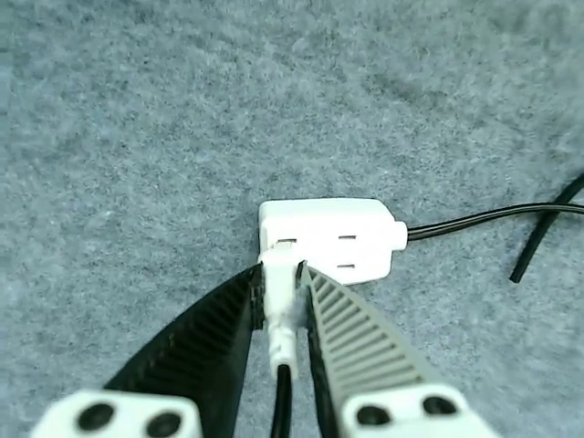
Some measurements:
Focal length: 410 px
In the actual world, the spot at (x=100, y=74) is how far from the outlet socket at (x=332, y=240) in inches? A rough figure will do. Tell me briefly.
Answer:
Looks like 4 inches.
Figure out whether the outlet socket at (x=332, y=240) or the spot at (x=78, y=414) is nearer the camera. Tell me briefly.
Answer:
The spot at (x=78, y=414) is the nearer one.
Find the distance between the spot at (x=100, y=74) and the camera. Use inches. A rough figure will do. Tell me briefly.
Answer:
Approximately 6 inches.
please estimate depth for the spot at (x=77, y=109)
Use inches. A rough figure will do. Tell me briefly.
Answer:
6 inches.
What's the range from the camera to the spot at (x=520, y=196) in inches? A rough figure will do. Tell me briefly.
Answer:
6 inches.
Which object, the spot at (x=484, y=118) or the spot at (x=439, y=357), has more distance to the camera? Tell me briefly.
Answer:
The more distant is the spot at (x=439, y=357).
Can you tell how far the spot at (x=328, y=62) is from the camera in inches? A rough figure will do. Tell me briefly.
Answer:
Approximately 6 inches.
